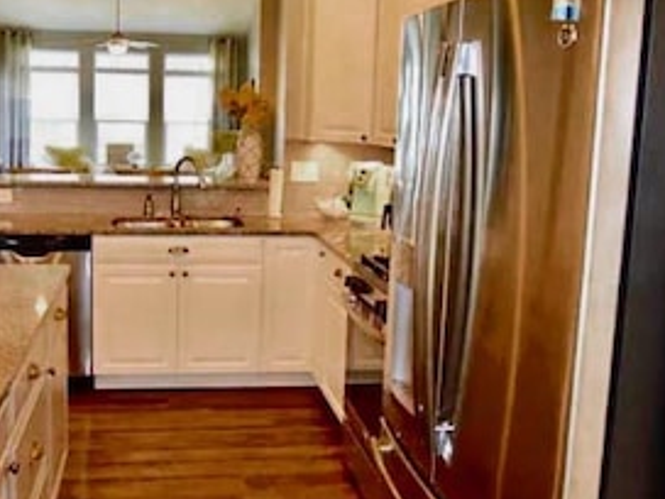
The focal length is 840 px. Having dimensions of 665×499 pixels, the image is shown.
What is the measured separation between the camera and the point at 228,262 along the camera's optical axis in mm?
4188

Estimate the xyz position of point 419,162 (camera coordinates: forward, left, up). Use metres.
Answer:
(1.99, -0.19, 0.20)

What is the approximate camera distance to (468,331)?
1732 millimetres

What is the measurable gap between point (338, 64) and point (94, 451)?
7.10ft

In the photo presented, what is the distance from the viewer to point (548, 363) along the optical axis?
4.93 ft

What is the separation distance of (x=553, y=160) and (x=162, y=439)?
2.56 metres

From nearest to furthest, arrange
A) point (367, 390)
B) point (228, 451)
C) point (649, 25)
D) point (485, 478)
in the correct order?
point (649, 25) → point (485, 478) → point (367, 390) → point (228, 451)

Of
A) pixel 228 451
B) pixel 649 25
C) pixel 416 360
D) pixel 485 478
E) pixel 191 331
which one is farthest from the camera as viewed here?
pixel 191 331

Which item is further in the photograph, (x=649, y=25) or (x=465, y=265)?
(x=465, y=265)

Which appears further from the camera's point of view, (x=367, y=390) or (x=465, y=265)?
(x=367, y=390)

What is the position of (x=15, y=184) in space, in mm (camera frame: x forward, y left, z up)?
(4380, 1729, 359)

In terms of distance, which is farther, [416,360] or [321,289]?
[321,289]

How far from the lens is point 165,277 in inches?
161

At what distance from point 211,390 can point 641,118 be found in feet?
10.6

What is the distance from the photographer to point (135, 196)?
4558mm

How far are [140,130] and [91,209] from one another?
27.8ft

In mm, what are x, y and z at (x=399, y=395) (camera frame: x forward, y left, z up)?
(2118, -155, -356)

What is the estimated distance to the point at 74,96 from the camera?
1229 cm

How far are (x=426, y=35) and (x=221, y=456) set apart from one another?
6.85 feet

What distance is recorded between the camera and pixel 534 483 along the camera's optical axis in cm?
154

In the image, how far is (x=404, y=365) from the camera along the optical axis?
2.08 metres

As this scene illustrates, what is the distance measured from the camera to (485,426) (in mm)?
1669

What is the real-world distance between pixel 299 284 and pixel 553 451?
284 cm
